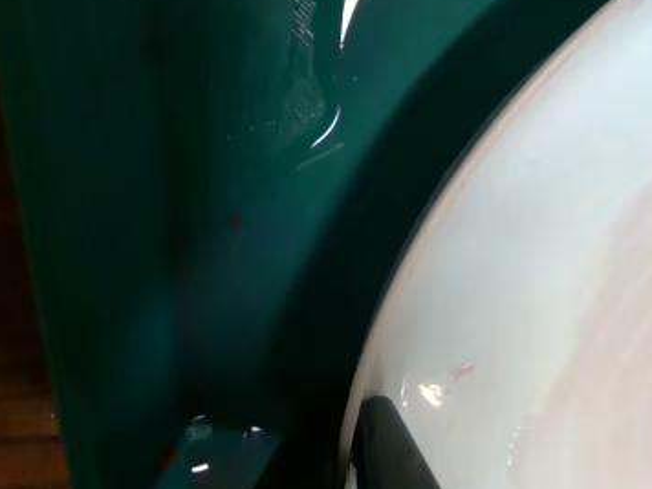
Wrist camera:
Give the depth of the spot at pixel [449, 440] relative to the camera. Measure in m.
approx. 0.104m
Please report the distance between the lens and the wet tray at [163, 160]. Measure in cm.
approx. 8.2cm
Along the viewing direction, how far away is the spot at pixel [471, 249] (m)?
approx. 0.092m
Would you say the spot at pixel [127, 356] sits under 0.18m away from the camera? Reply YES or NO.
YES
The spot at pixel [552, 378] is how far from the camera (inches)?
approx. 4.1in
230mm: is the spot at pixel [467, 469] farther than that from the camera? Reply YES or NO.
NO
